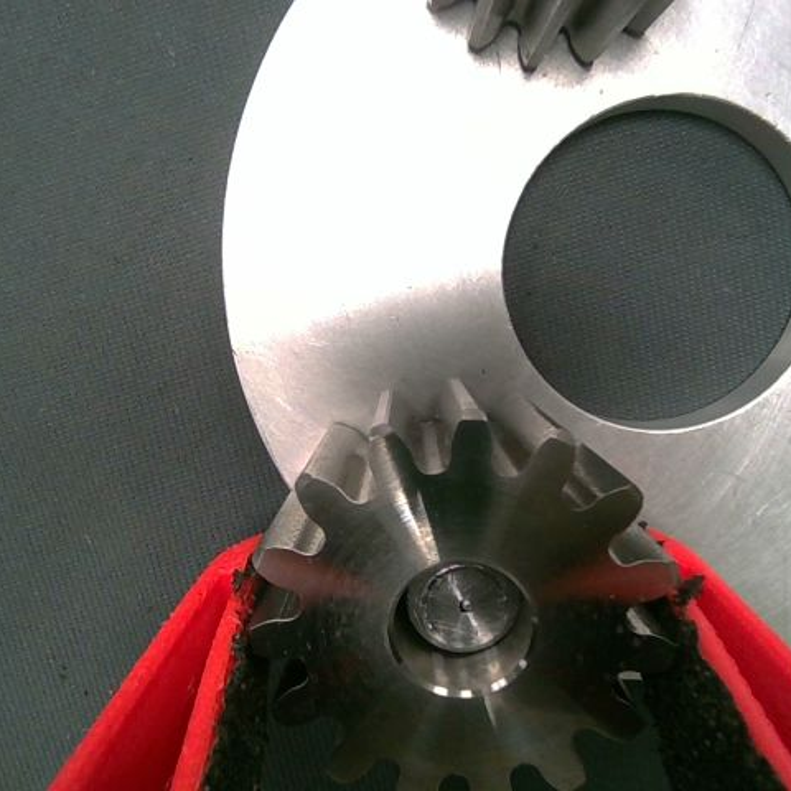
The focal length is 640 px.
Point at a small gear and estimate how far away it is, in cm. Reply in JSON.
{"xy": [457, 564], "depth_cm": 7.1}
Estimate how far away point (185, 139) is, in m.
0.103
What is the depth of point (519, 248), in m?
0.104
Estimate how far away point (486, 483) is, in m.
0.069
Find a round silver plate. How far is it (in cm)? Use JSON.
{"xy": [391, 147], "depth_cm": 9.7}
